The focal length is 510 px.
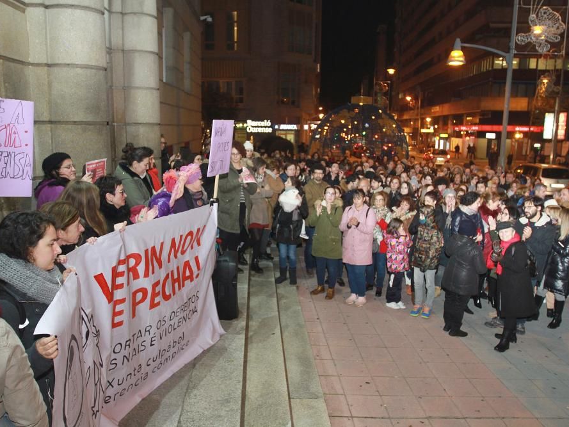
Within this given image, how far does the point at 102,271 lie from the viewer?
371 centimetres

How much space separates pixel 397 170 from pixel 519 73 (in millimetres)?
50498

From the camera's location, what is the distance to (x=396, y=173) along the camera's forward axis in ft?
51.0

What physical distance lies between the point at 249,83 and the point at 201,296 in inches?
1939

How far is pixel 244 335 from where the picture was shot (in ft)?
20.2

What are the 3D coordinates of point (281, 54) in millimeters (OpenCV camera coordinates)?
(-333, -16474, 52812)

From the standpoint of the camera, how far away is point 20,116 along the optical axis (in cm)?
388

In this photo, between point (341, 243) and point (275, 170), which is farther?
point (275, 170)

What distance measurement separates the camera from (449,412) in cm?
508

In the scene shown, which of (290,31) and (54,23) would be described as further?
(290,31)

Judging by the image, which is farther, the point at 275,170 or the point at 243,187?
the point at 275,170

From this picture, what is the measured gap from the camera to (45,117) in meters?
7.88

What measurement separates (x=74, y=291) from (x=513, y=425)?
4.23 metres

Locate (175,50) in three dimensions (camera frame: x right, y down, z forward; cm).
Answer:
(-348, -519, 1617)

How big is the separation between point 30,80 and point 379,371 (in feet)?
21.2

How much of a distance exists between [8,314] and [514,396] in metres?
4.98

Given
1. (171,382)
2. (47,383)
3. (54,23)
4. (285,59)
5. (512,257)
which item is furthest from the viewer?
(285,59)

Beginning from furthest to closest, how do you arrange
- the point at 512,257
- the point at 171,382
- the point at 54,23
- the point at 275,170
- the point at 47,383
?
the point at 275,170
the point at 54,23
the point at 512,257
the point at 171,382
the point at 47,383

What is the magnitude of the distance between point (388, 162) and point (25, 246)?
63.9 feet

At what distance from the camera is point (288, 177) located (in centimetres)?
909

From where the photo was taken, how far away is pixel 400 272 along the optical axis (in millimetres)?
7980

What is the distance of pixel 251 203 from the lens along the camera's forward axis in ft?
28.3

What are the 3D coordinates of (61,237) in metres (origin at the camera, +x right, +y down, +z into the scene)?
(-1.61, 0.17, 3.67)
